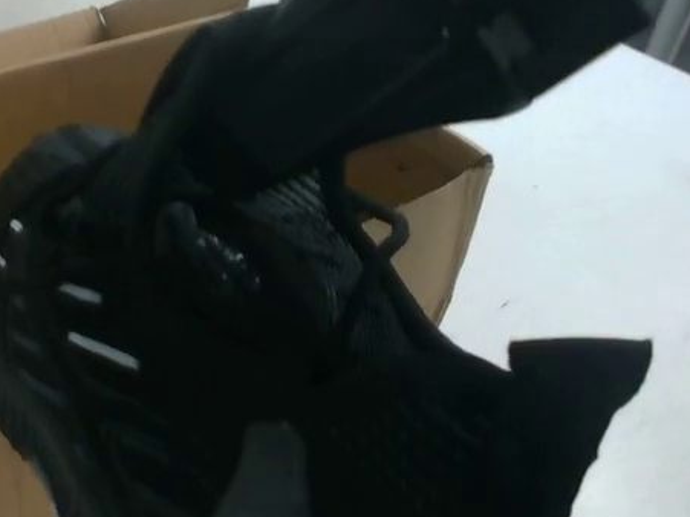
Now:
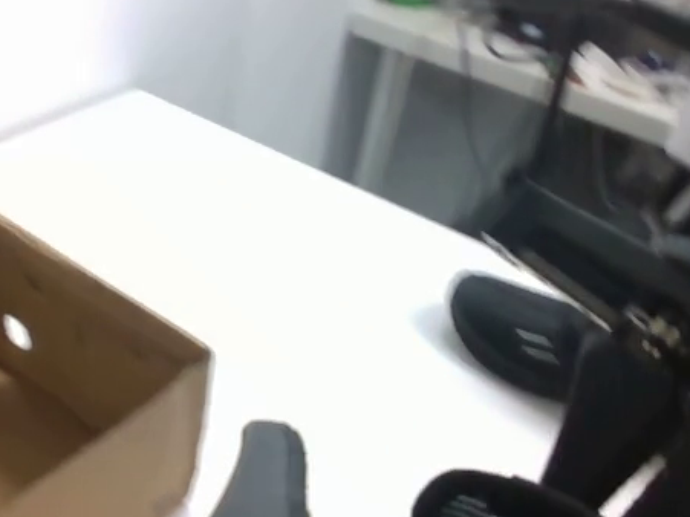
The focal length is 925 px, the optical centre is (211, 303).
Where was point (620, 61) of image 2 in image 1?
out of view
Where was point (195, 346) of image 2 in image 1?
[474, 153]
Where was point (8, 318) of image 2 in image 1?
hidden
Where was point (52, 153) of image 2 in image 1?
hidden
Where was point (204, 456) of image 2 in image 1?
[458, 298]
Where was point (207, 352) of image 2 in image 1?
[487, 160]
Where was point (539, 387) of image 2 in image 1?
out of view
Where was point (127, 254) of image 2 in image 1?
hidden
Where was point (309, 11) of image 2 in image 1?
out of view
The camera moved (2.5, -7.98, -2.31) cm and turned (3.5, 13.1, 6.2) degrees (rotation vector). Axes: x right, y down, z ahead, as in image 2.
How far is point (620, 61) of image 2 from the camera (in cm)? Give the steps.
In image 1: out of view, so can't triangulate
Depth ≈ 126.6 cm
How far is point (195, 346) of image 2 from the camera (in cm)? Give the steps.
In image 1: (474, 153)
Lens distortion: small
Without the rotation = (474, 153) rotated by (-3.5, -13.1, -6.2) degrees = (241, 200)
Parallax in y = 200 − 346 = -146 px
Pixels from centre = 200 − 303 = -103 px
Depth = (focal length × move down − pixels from centre × move ahead) ÷ parallax = (925 × (-7.98) − (-103) × (-2.31)) ÷ (-146) = (-7381.5 − 237.93) ÷ (-146) = -7619.43 ÷ (-146) = 52.2 cm
